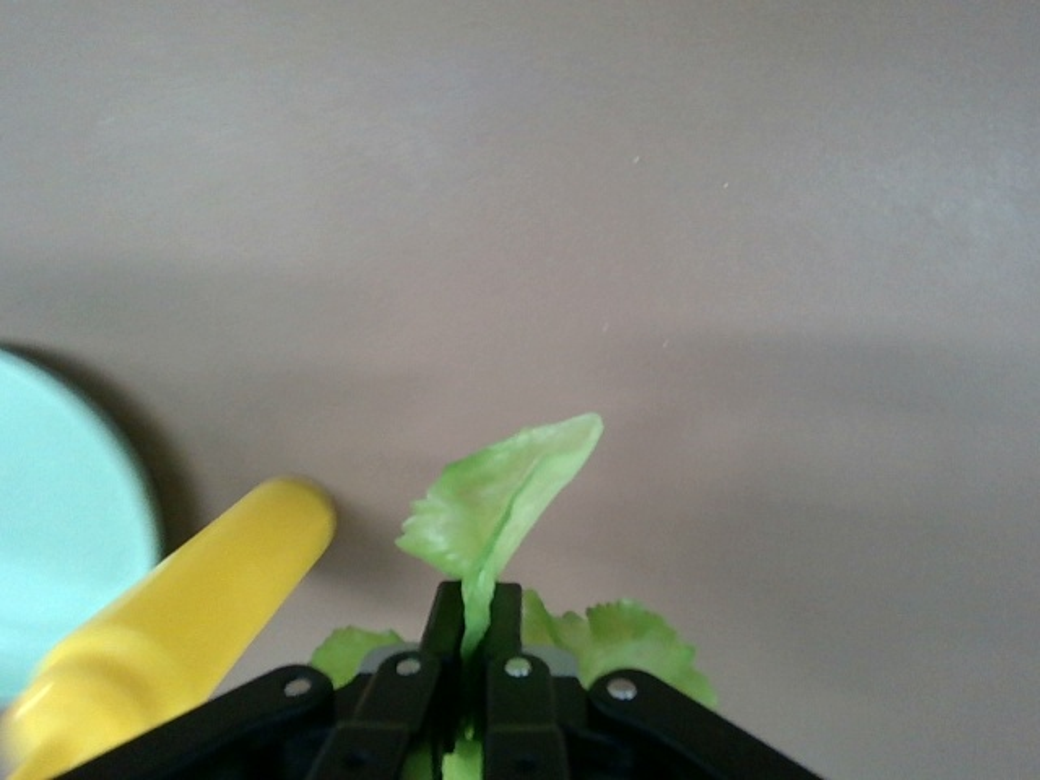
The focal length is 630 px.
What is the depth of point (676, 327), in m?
0.284
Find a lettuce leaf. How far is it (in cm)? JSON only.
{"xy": [489, 496], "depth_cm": 15.6}
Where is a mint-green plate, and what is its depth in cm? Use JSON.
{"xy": [77, 511], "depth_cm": 32.4}
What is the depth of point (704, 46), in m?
0.255
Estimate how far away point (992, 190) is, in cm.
26.1
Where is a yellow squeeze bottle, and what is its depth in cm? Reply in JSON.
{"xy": [153, 654], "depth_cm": 18.8}
